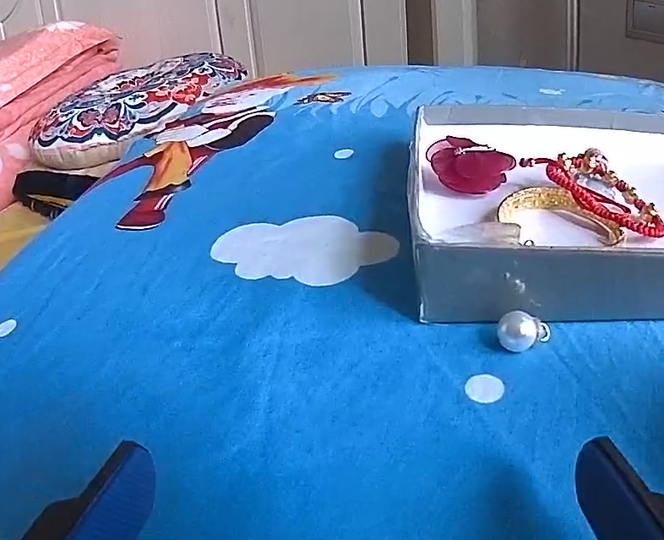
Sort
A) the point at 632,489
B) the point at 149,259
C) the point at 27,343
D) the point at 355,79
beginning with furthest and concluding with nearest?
the point at 355,79 → the point at 149,259 → the point at 27,343 → the point at 632,489

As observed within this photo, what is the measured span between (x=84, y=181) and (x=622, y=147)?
64.4 centimetres

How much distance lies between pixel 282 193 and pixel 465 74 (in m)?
0.29

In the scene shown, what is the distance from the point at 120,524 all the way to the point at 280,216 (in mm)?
195

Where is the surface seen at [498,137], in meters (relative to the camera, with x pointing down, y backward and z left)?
(-0.081, -0.295, -0.099)

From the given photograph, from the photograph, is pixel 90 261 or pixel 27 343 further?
pixel 90 261

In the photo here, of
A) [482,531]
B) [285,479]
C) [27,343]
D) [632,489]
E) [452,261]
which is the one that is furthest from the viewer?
[27,343]

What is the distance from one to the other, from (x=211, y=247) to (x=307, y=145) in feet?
0.44

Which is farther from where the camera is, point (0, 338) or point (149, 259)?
point (149, 259)

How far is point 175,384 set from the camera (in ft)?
0.57

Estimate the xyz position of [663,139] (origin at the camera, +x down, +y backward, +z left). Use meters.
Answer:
(-0.089, -0.281, -0.212)

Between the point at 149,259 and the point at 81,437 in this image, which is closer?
the point at 81,437

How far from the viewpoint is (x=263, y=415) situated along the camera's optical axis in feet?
0.52

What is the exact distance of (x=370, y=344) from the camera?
17.9 centimetres

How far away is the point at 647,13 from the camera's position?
2.232 ft

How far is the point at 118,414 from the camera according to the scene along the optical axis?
163 mm

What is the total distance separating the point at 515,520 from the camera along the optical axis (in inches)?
4.55

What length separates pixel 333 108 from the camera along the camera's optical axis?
0.42 m

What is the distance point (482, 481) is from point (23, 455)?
150 mm

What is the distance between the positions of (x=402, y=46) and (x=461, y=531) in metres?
0.89

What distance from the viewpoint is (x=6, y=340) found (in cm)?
20.7

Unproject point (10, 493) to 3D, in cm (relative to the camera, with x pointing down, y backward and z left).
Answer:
(7.0, -13.6, 10.7)

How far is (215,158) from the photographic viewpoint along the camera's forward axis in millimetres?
363
